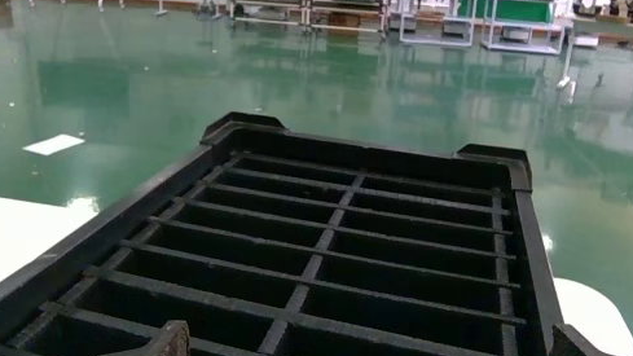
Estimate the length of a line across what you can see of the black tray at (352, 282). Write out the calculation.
Physical size ~ 35.4 cm
Opposite edges: (21, 269), (549, 269)
Apparent size = 549 - 21 = 528 px
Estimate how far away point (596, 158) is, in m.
3.157
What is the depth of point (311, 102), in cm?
365.2
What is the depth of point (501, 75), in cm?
487.0
